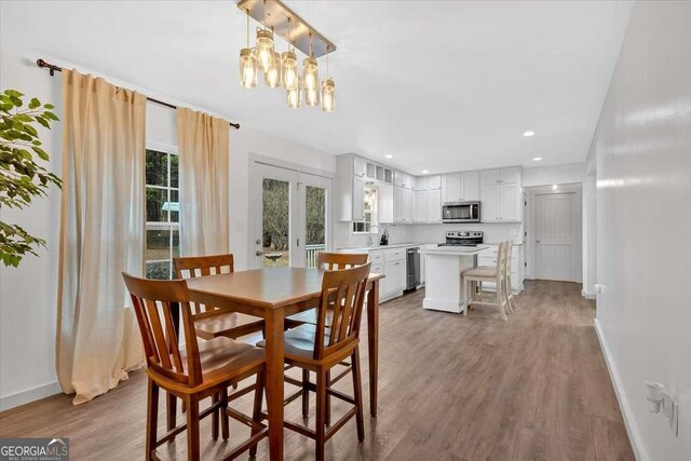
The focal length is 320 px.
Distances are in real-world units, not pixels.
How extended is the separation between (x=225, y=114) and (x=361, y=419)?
3109 mm

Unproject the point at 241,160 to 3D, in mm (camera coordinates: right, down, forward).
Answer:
(-1182, -796, 3664)

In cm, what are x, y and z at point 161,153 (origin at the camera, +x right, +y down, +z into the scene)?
(-173, -72, 303)

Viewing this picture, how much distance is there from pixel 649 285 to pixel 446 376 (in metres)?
1.58

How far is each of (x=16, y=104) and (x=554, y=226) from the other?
8275mm

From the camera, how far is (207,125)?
3.20 metres

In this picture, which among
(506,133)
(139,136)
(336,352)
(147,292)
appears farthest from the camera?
(506,133)

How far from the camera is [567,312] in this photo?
14.8 ft

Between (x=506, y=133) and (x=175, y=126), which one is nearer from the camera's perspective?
(x=175, y=126)

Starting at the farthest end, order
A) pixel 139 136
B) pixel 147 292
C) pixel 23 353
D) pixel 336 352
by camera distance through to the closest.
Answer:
1. pixel 139 136
2. pixel 23 353
3. pixel 336 352
4. pixel 147 292

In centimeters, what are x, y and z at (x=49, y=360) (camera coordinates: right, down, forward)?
(-213, 93, 232)

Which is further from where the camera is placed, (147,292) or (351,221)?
(351,221)

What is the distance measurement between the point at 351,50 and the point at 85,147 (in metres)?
2.05

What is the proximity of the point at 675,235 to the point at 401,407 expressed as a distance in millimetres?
1732

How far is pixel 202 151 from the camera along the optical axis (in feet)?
10.3

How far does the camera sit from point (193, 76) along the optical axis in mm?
2561

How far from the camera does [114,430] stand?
1922 mm

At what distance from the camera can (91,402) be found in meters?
2.24

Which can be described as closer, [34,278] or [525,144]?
[34,278]

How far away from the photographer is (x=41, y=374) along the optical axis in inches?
89.9

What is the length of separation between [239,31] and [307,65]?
0.58 m

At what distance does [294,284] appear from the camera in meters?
1.79

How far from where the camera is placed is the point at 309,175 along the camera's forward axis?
464cm
